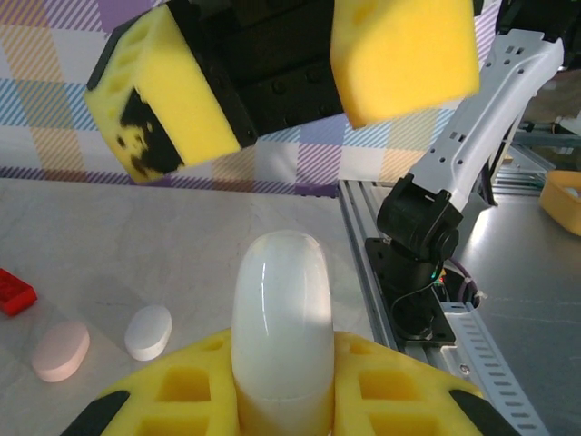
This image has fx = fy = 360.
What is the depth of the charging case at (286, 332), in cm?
6.7
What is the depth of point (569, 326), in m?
0.45
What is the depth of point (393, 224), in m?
0.41
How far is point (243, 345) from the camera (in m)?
0.06
